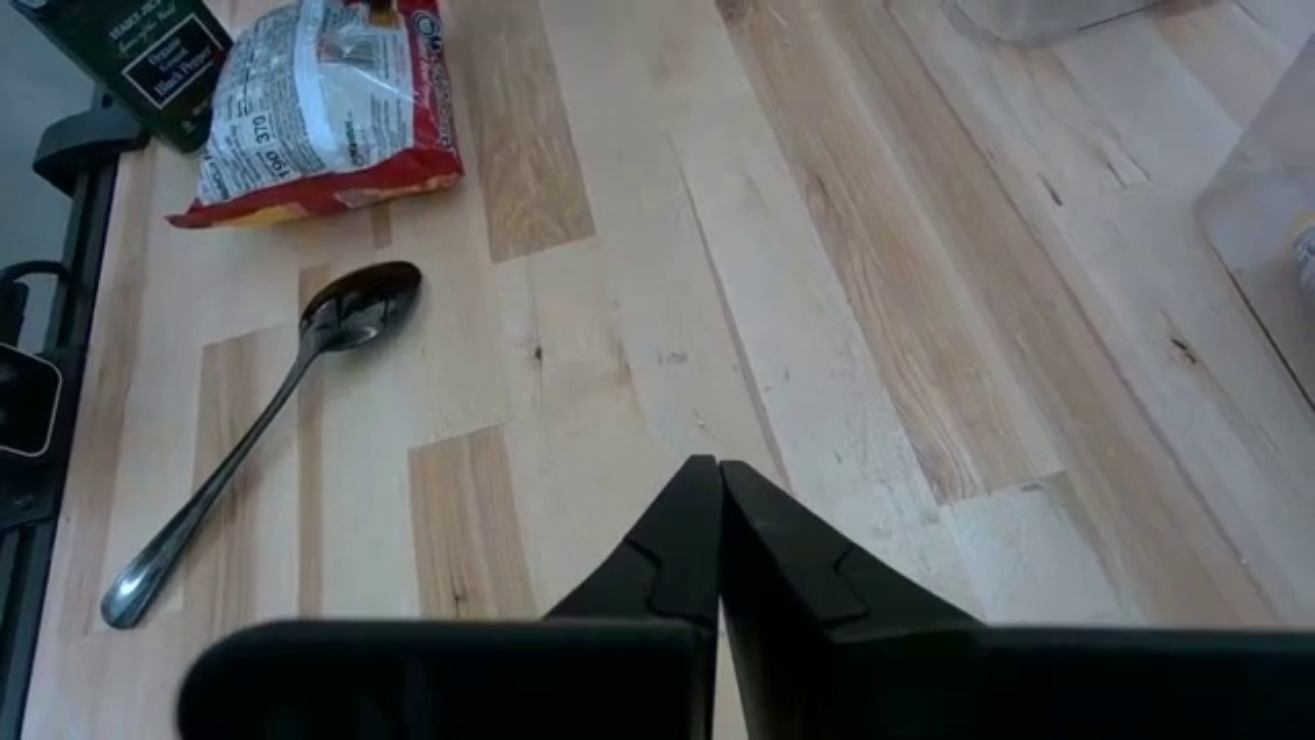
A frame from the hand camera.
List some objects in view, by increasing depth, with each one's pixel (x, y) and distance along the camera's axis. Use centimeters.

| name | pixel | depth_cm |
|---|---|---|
| clear plastic container | [1258, 212] | 24.6 |
| metal spoon | [362, 307] | 27.0 |
| red snack bag | [321, 105] | 27.4 |
| dark green box | [163, 60] | 30.7 |

